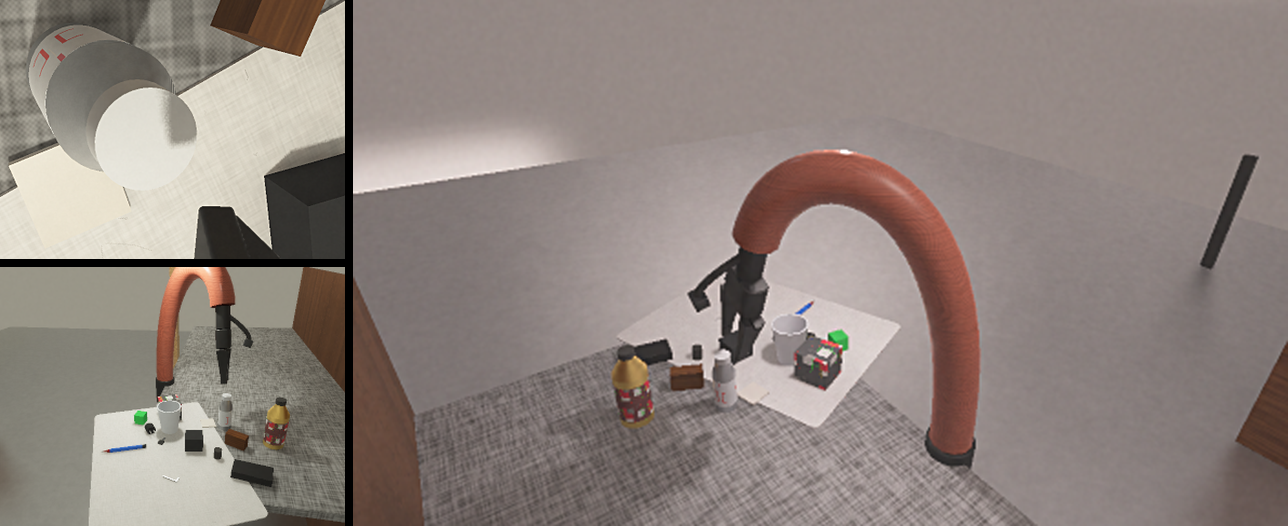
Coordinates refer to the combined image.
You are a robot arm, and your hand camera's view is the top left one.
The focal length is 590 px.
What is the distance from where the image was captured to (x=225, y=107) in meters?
0.31

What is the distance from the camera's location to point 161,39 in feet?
0.95

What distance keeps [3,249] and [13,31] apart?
10.8 centimetres

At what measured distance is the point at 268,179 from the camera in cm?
32.1

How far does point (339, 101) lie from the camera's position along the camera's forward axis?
0.33 m

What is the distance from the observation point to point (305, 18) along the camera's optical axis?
265 millimetres

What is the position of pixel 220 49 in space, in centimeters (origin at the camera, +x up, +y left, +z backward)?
(4.0, -2.4, -30.1)

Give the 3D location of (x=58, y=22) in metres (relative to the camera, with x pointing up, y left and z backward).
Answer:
(0.050, 0.053, -0.271)

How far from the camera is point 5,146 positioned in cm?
27.7

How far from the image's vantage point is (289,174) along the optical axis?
321 mm

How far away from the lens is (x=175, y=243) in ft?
1.04

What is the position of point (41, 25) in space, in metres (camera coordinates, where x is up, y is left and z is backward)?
(0.048, 0.061, -0.269)

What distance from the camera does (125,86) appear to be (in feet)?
0.54
